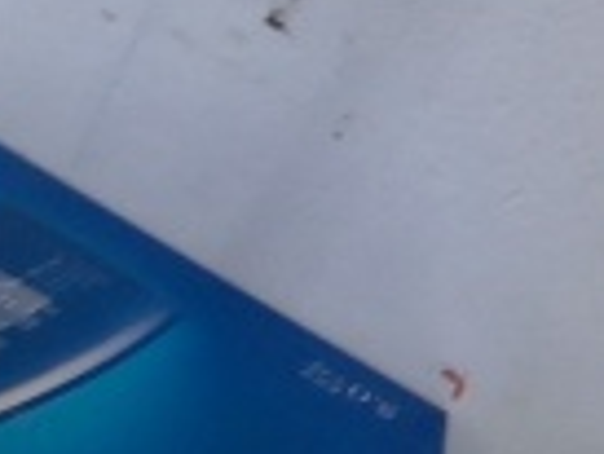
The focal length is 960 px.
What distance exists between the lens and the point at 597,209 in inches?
12.23

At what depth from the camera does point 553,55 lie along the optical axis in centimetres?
30.4

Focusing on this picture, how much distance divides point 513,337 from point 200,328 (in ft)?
0.354

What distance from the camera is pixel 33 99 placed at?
335mm

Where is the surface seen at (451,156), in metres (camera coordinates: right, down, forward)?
(0.050, -0.024, 0.315)

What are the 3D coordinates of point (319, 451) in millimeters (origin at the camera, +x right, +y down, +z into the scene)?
(5, 59, 256)

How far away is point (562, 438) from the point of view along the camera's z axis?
1.074 ft

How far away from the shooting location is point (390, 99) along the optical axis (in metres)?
0.315

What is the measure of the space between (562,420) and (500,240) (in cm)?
6.6

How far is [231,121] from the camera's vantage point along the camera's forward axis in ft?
1.066

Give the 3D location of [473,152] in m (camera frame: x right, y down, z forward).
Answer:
(0.057, -0.025, 0.314)

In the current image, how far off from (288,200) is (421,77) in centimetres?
6.1

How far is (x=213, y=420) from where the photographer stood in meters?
0.241

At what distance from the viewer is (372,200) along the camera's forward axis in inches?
12.69

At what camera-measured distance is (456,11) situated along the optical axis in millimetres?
306

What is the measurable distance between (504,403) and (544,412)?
14 millimetres

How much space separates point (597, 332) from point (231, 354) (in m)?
0.125
